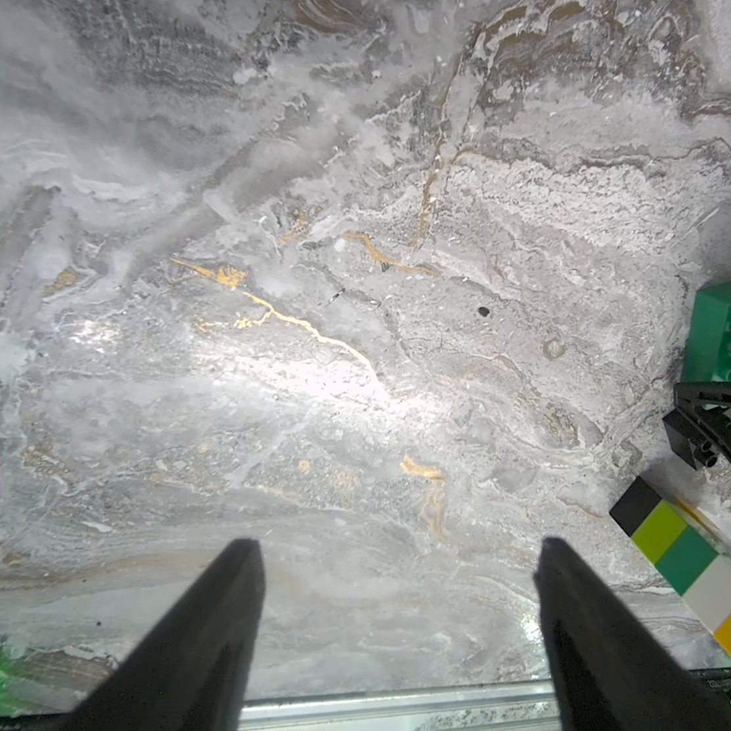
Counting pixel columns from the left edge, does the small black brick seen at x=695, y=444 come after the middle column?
yes

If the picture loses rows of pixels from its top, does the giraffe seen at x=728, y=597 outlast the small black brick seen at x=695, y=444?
yes

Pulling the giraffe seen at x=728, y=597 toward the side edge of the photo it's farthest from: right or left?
left

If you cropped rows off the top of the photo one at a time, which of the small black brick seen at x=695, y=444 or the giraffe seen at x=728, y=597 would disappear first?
the small black brick

